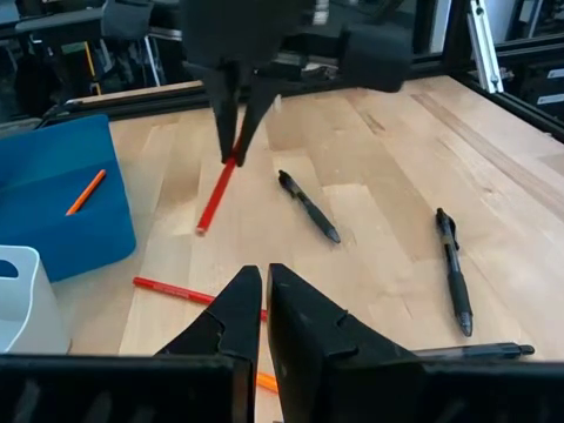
Input: Question for the scene: gripper goes 0.4 meters ahead in its facing direction — is the black pen at column 289, row 186 still beyond it?
Output: No.
Input: Where is the red pencil at column 148, row 283 vertically relative to where my hand is pointing, in the wrist camera image in m?
Output: Down: 0.113 meters.
Input: How far does the hand need to go straight ahead to be even with the red pencil at column 148, row 283 in m?
Output: 0.193 meters.
